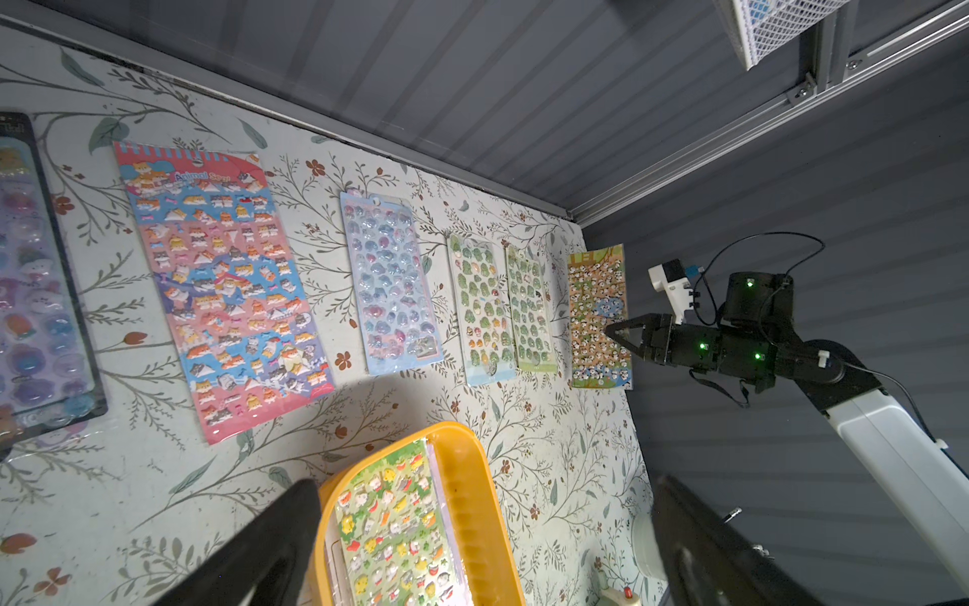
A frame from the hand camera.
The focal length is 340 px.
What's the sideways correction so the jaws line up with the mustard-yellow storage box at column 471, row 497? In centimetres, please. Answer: left by 1.3
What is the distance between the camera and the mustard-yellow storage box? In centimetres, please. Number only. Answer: 33.3
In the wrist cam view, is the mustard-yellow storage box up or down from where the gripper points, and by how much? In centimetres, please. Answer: down by 22.2
